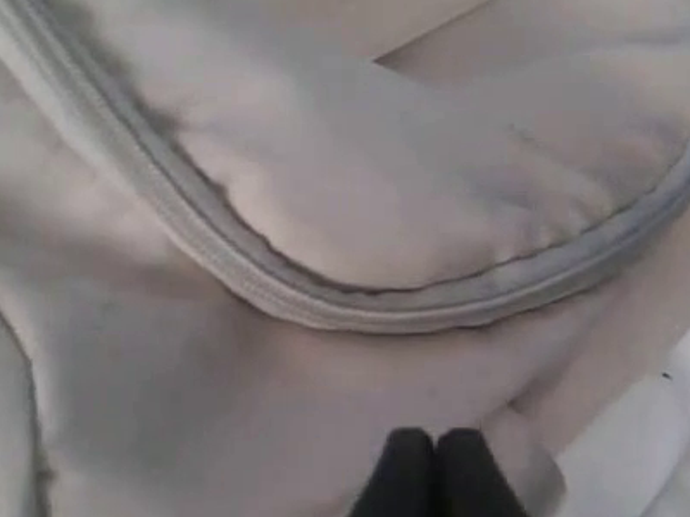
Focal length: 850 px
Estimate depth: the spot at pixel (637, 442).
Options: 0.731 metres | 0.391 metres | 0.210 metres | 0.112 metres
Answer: 0.391 metres
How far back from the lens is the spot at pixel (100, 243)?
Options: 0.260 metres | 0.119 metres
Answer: 0.260 metres
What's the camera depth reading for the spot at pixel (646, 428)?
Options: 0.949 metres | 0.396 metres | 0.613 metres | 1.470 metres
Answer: 0.396 metres
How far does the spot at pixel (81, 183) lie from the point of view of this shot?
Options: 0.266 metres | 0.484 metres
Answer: 0.266 metres
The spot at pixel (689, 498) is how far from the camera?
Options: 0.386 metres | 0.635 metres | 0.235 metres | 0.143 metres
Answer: 0.386 metres
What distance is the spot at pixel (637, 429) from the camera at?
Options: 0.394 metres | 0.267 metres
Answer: 0.394 metres
